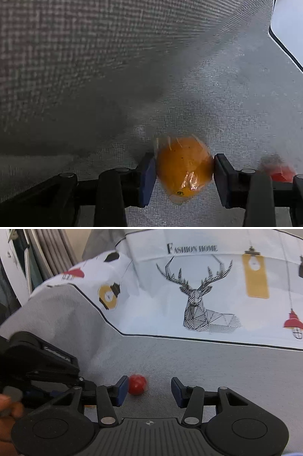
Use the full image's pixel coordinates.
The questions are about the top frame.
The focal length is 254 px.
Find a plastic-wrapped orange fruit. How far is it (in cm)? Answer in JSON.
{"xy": [184, 171], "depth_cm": 13.7}
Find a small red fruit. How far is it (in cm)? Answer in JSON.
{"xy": [277, 169], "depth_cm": 19.3}
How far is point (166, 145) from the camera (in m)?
0.148
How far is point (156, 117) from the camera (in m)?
0.183
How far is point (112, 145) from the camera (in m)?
0.167
